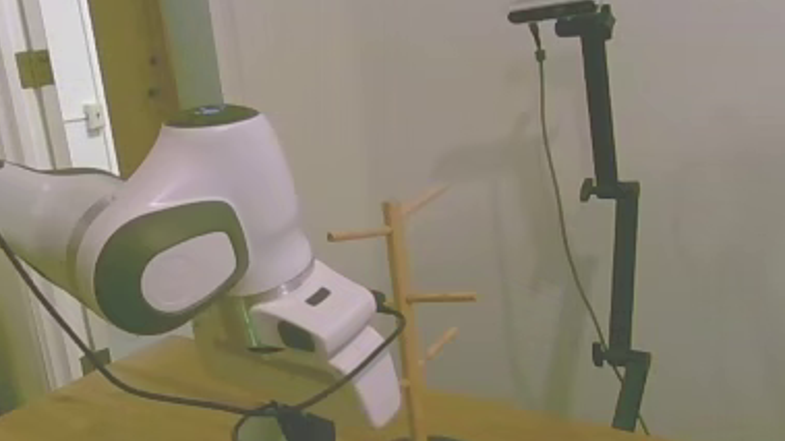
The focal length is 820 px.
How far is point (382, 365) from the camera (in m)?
0.598
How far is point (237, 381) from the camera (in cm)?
70.4
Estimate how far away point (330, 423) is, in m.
0.685
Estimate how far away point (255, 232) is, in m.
0.571
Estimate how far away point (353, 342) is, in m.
0.593
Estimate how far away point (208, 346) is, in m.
0.708
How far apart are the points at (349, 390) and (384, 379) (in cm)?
2.7
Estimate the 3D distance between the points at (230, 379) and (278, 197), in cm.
20.8
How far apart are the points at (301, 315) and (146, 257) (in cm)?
12.9
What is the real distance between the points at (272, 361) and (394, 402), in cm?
10.7
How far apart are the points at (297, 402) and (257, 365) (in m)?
0.045
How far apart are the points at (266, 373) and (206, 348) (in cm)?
7.2
